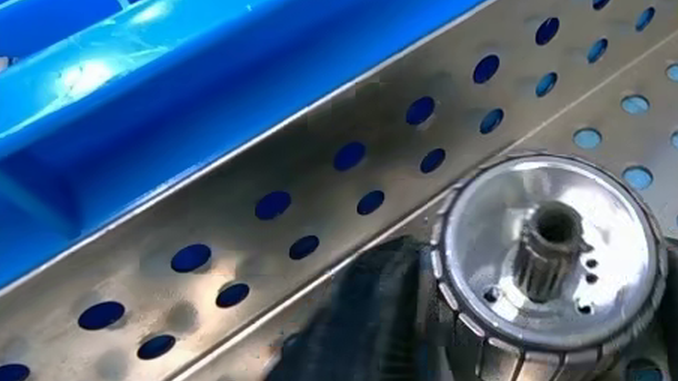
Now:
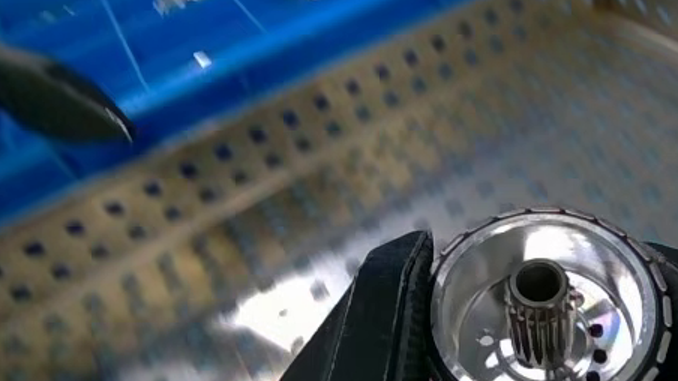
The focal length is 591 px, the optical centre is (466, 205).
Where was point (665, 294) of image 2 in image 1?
on the gripper
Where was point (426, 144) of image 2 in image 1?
hidden
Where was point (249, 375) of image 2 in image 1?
out of view
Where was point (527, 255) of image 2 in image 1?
moved
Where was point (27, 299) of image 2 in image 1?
out of view
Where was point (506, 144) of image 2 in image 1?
out of view
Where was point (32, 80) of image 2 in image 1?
out of view
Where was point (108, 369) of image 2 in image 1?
out of view
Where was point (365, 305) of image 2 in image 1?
on the gripper
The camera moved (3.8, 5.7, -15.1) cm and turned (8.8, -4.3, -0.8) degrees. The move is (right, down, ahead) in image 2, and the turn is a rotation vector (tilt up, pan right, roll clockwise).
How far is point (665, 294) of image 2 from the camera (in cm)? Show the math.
Same point in image 1: it moves with the camera, so can't triangulate
Depth by eye ≈ 8.0 cm
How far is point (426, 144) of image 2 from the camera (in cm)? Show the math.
Same point in image 1: hidden, so can't triangulate
Depth by eye ≈ 25.8 cm
